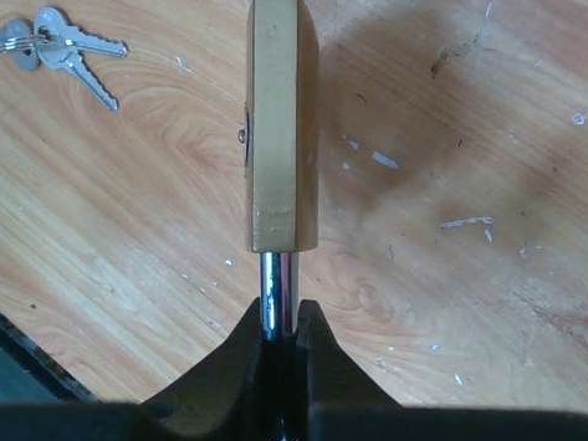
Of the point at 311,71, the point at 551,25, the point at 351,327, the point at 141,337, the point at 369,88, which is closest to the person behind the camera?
the point at 311,71

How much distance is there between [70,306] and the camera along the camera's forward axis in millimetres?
275

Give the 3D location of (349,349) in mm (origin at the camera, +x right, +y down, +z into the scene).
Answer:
(21, 48, 197)

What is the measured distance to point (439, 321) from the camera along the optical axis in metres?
0.175

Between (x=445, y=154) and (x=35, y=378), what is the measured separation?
0.937 feet

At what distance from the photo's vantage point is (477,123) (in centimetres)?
14.7

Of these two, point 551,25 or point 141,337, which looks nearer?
point 551,25

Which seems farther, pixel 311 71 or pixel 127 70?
pixel 127 70

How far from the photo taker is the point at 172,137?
0.664 feet

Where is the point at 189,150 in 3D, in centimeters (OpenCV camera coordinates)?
(-3.9, -2.6, 20.1)

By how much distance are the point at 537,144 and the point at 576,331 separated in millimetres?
57

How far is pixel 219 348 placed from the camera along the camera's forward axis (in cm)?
10.4

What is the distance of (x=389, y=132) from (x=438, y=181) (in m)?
0.021

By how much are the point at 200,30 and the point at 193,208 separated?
66 mm

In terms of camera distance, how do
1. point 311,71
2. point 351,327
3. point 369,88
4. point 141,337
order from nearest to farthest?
point 311,71 < point 369,88 < point 351,327 < point 141,337

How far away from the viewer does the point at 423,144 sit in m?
0.157

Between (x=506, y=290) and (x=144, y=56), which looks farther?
(x=144, y=56)

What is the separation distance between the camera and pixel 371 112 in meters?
0.161

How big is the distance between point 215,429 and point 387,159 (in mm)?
118

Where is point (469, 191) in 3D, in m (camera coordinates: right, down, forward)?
(0.051, -0.008, 0.155)

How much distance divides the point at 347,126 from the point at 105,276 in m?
0.146

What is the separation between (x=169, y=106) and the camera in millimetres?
198

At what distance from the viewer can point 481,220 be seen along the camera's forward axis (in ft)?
0.513
